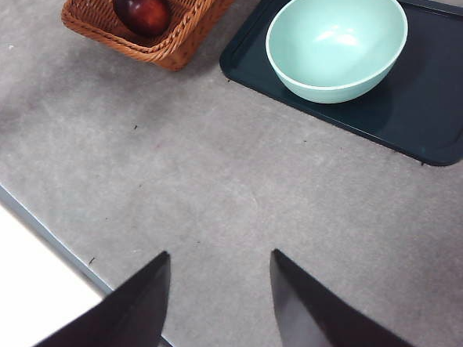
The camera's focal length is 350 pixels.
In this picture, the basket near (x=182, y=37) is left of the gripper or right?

left

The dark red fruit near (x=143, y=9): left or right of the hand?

left

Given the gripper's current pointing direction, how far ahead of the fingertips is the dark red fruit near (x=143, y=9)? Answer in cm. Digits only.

35.2

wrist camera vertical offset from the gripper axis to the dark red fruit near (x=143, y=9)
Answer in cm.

10.5 up

